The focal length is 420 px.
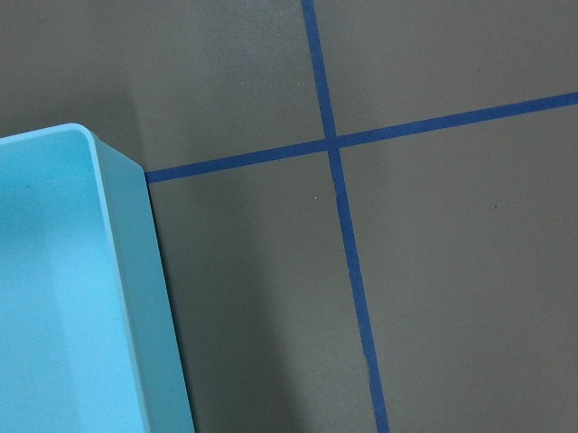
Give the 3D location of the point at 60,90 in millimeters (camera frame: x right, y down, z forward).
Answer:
(-204, -111, 371)

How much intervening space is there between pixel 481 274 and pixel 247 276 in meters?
0.20

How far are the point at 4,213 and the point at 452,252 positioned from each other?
0.40m

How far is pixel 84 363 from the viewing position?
366 mm

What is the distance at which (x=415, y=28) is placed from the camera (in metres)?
0.36

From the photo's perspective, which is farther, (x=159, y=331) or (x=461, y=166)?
(x=461, y=166)

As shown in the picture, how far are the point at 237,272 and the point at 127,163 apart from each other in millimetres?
128

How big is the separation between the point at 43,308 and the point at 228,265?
6.65 inches

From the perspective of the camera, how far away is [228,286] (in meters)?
0.36

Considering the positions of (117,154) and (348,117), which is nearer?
(117,154)

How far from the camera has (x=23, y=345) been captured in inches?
14.51

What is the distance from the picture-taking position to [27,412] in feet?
1.21

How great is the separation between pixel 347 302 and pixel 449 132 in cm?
17.1

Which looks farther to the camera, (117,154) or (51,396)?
(51,396)

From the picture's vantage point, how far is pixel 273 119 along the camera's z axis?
36.4cm

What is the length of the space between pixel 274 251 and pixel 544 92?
269mm

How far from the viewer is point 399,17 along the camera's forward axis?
36.0cm

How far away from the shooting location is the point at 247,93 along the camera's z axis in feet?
1.20

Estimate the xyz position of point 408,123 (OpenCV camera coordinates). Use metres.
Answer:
(0.103, -0.079, 0.360)

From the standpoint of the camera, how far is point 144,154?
0.37 meters

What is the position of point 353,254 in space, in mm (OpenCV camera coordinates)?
(56, 34, 361)
